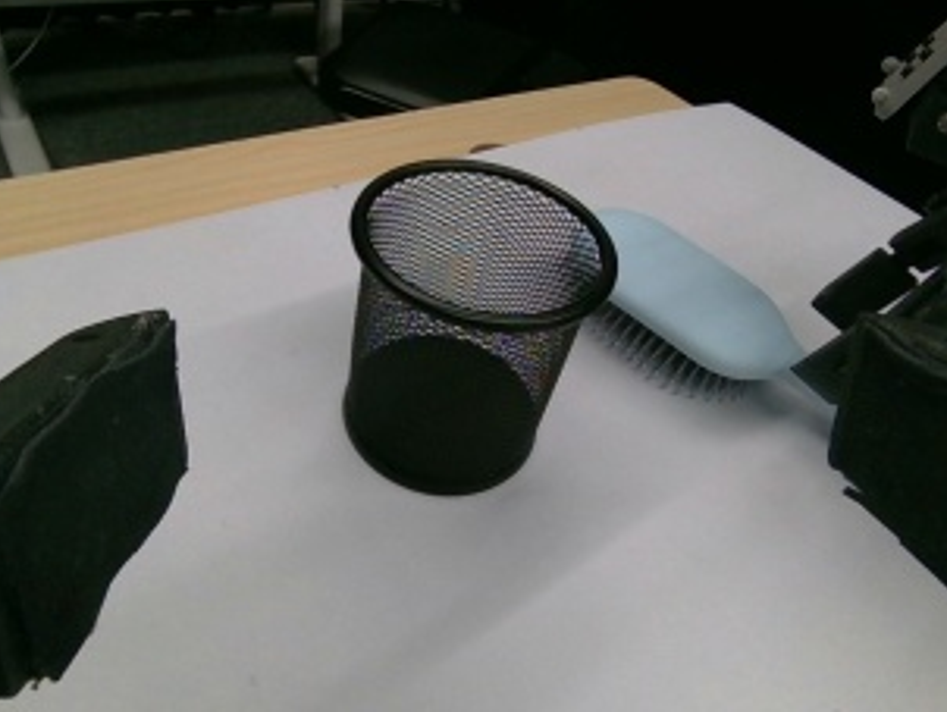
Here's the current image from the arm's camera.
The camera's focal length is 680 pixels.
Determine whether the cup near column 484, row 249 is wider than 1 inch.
yep
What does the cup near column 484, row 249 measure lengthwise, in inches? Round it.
5
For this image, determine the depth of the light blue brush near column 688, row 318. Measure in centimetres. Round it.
31
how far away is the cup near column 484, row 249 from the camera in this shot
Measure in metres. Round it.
0.28
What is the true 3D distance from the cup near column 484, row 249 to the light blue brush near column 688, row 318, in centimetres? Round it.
10
